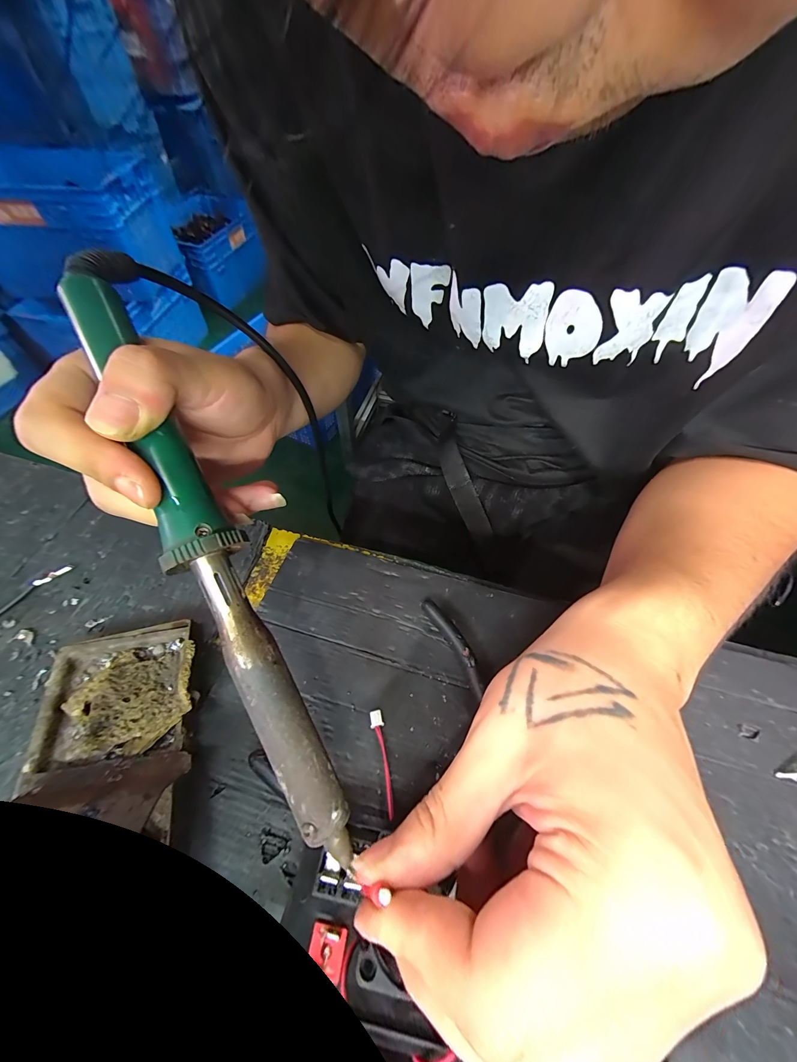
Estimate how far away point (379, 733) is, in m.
0.17
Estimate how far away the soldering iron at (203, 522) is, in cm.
13.6
